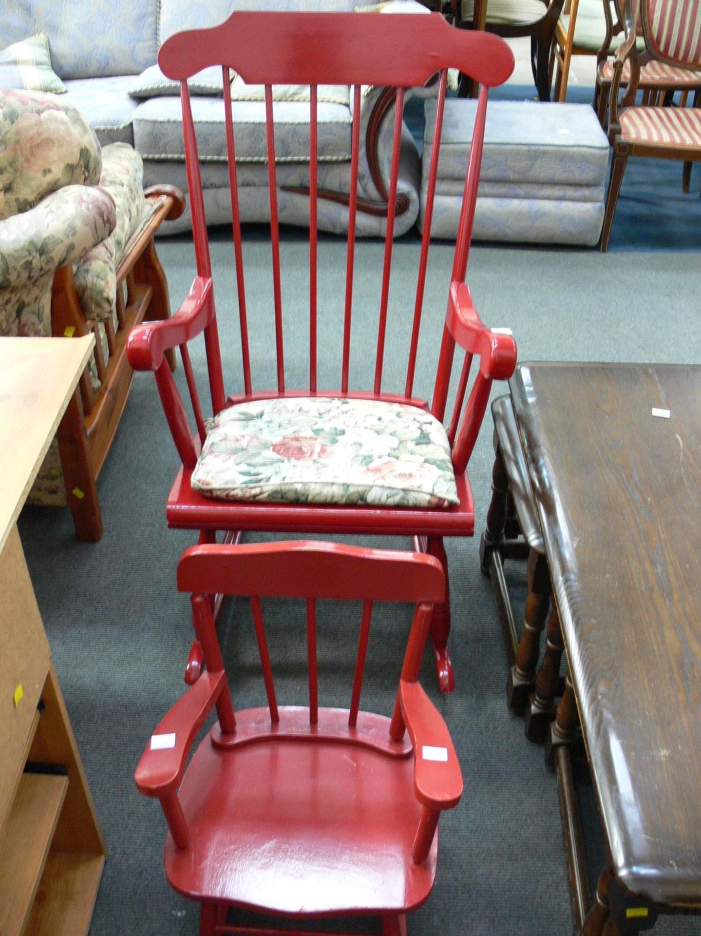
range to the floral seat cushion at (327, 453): 1.92 metres
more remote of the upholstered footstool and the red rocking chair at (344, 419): the upholstered footstool
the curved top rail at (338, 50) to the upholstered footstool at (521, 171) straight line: 1.46 metres
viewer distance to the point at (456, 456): 1.93 metres
